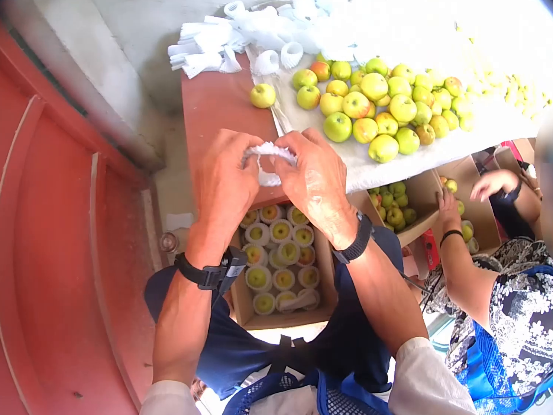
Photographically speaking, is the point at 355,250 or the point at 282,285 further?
the point at 282,285

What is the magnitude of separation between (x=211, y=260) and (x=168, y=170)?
0.893 m

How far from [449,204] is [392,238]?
0.435 metres

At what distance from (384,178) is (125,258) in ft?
2.482

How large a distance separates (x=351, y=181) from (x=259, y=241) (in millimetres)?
397

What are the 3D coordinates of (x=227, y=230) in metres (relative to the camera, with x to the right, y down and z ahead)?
(-0.060, 0.028, 0.275)

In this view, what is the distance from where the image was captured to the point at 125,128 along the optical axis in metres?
0.651

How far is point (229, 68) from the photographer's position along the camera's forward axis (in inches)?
23.69

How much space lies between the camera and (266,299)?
72.1 centimetres

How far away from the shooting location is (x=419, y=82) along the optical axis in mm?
478

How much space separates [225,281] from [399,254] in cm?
30.4

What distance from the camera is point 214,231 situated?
0.270 metres

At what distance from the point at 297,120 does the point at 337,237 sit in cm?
35.0

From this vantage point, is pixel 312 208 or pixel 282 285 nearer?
pixel 312 208

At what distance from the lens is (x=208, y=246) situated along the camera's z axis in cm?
26.8

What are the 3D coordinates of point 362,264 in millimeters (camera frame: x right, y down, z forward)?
(111, 72, 273)

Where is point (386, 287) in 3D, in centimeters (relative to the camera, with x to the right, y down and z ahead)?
(15.1, 10.7, 27.1)

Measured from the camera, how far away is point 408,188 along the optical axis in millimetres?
771

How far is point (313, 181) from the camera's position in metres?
0.272

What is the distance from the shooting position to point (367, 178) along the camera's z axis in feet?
1.501
